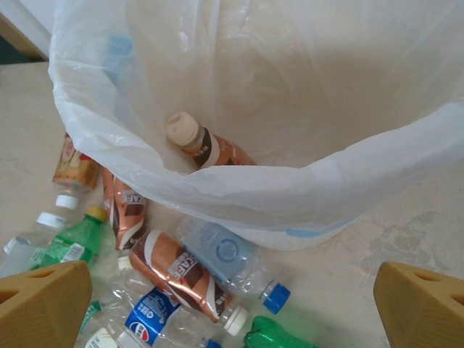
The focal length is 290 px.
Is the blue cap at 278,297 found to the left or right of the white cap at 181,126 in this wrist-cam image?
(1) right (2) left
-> 1
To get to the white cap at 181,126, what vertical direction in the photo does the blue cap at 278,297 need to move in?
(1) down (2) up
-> 2
